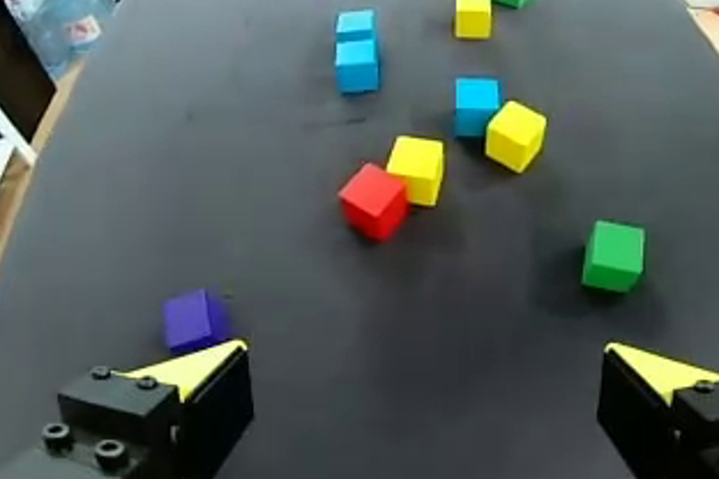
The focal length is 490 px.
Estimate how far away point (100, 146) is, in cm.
37.2
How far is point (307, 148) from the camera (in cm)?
35.5
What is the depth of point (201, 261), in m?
0.30
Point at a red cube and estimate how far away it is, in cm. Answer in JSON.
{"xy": [372, 199], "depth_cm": 28.9}
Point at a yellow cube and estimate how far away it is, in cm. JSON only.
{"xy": [517, 130], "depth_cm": 31.6}
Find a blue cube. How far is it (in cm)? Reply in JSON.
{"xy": [480, 95], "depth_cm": 33.7}
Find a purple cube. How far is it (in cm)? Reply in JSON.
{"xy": [199, 323], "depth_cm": 24.3}
